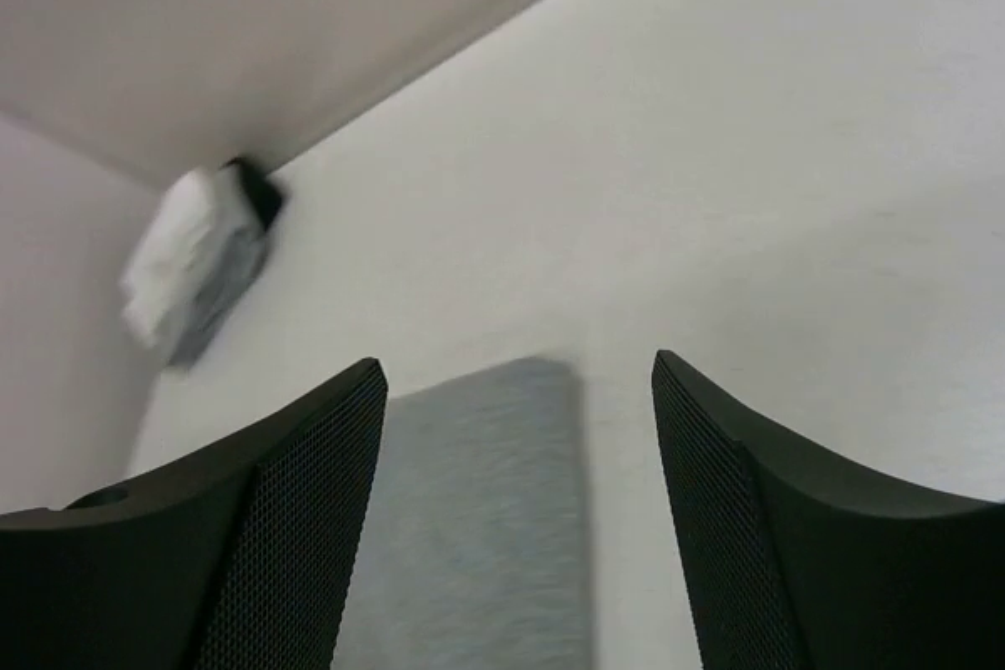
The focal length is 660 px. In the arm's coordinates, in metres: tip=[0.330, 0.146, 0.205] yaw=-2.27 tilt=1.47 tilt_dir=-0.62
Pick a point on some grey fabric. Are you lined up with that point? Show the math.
Grey fabric: at (471, 570)
Where the gripper would land if lowered straight down: (811, 517)
Offset right in the image ≈ -0.190 m
Offset up in the image ≈ 0.001 m
Image right, in the arm's axes = (cos(yaw), sin(yaw)) = (cos(-2.27), sin(-2.27)) = (-0.644, -0.765)
Image up, in the arm's axes = (-sin(yaw), cos(yaw)) = (0.765, -0.644)
Move = offset right × image right + offset up × image up = -0.190 × (-0.644, -0.765) + 0.001 × (0.765, -0.644) = (0.123, 0.145) m
New position = tip + move = (0.330, 0.146) + (0.123, 0.145) = (0.453, 0.291) m
Distance to move = √(0.123² + 0.145²) = 0.190 m
Lined up (within 0.02 m)? 0.190 ≥ 0.02, so no
